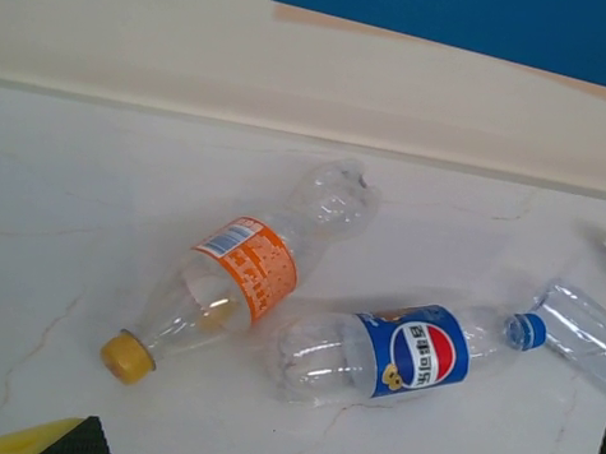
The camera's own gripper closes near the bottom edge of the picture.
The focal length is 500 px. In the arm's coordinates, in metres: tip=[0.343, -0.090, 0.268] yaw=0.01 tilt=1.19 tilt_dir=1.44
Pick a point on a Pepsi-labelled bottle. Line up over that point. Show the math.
Pepsi-labelled bottle: pixel (399, 352)
Where the gripper would land: below the image
Offset right in the image ≈ 0.100 m
Offset up in the image ≈ 0.143 m
Image right, in the arm's axes = (cos(yaw), sin(yaw)) = (cos(0.01), sin(0.01)) = (1.000, 0.010)
Image up, in the arm's axes = (-sin(yaw), cos(yaw)) = (-0.010, 1.000)
Move = offset right × image right + offset up × image up = 0.100 × (1.000, 0.010) + 0.143 × (-0.010, 1.000) = (0.099, 0.144) m
Target = tip + move = (0.343, -0.090) + (0.099, 0.144) = (0.442, 0.054) m
Length of the move = √(0.099² + 0.144²) = 0.175 m
Lined up to begin with (within 0.02 m)? 0.175 ≥ 0.02, so no
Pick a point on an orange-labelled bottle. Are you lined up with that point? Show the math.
Orange-labelled bottle: pixel (240, 276)
Where the gripper would land: below the image
Offset right in the image ≈ -0.016 m
Offset up in the image ≈ 0.174 m
Image right, in the arm's axes = (cos(yaw), sin(yaw)) = (cos(0.01), sin(0.01)) = (1.000, 0.010)
Image up, in the arm's axes = (-sin(yaw), cos(yaw)) = (-0.010, 1.000)
Move = offset right × image right + offset up × image up = -0.016 × (1.000, 0.010) + 0.174 × (-0.010, 1.000) = (-0.018, 0.174) m
Target = tip + move = (0.343, -0.090) + (-0.018, 0.174) = (0.325, 0.084) m
Length of the move = √((-0.018)² + 0.174²) = 0.175 m
Lined up (within 0.02 m)? 0.175 ≥ 0.02, so no
